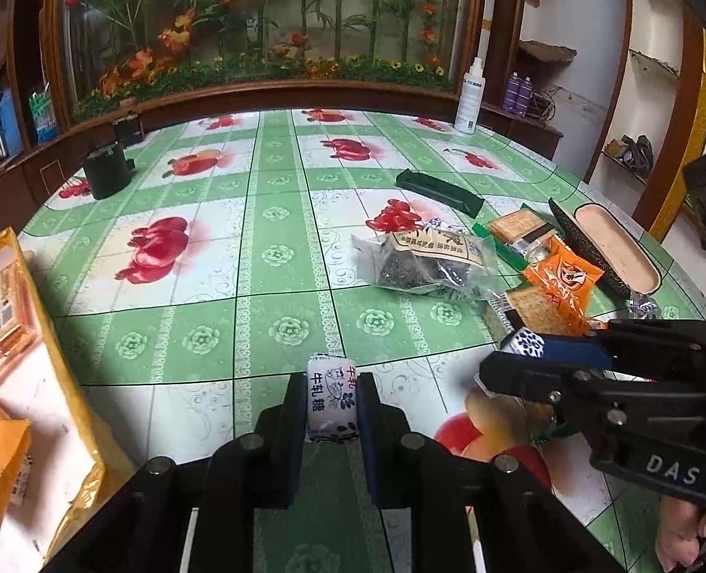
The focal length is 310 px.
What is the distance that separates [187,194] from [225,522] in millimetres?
311

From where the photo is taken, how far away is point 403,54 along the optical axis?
1.078 metres

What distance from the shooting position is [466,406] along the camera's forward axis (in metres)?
0.148

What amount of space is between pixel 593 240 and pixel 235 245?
15.22 inches

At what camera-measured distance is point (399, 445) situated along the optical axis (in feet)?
0.246

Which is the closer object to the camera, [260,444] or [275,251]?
[260,444]

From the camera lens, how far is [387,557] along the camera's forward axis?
0.091 m

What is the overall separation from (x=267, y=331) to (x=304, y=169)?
0.742 ft

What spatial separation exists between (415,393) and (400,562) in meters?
0.087

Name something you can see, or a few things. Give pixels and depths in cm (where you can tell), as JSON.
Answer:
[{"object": "clear snack bag", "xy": [427, 264]}, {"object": "yellow bag", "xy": [58, 374]}, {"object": "orange packet", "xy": [559, 279], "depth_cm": 22.5}, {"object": "green flowered table", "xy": [244, 244], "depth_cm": 22.3}, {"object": "white wrapped candy", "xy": [333, 401], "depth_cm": 11.0}, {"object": "plant window", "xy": [259, 30]}]

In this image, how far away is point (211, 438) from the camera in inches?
4.79

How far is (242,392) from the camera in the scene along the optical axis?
0.141 meters

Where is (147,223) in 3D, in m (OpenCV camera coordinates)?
(-0.190, -0.062, 0.238)

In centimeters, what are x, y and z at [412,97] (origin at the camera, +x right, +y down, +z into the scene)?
(27.1, -82.0, 113.9)

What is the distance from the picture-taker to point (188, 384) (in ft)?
0.456

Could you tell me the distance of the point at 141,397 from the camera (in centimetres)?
12.8

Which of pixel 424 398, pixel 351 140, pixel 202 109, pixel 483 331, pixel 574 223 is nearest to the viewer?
pixel 424 398

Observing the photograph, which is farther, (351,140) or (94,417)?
(351,140)
